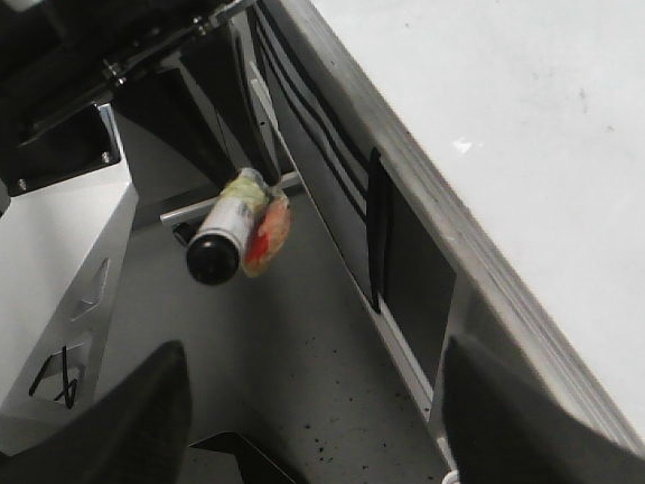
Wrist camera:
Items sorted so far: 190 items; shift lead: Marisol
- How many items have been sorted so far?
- 190 items
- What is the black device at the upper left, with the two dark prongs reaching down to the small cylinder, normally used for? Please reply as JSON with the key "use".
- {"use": "gripping and moving objects"}
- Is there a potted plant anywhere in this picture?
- No, there isn't a potted plant in view.
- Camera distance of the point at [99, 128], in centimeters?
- Roughly 45 cm.
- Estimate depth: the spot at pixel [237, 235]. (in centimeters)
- Roughly 17 cm.
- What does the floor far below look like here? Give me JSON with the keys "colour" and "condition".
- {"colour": "grey", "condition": "scattered with small dark specks"}
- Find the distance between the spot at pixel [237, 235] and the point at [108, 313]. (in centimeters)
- Roughly 37 cm.
